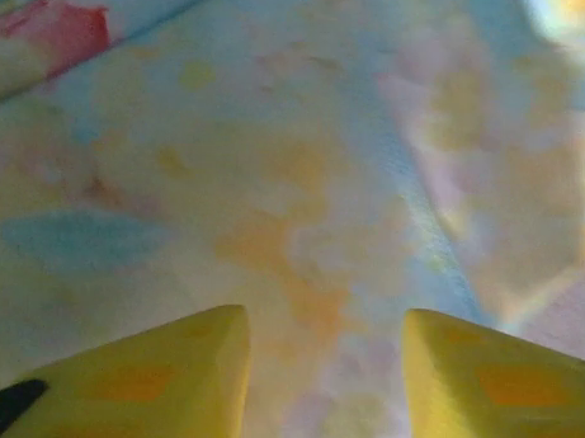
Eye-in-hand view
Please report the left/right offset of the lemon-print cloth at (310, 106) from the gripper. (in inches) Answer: Left: 0.2 inches
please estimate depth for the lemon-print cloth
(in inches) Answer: About 5.6 inches
